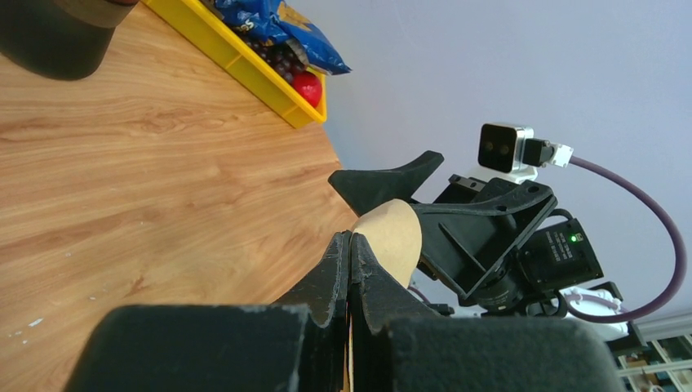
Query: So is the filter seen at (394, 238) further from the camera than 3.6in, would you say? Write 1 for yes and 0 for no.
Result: 1
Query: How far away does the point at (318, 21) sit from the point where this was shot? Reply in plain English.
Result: Roughly 30.9in from the viewpoint.
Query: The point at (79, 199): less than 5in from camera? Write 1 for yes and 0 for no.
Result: 0
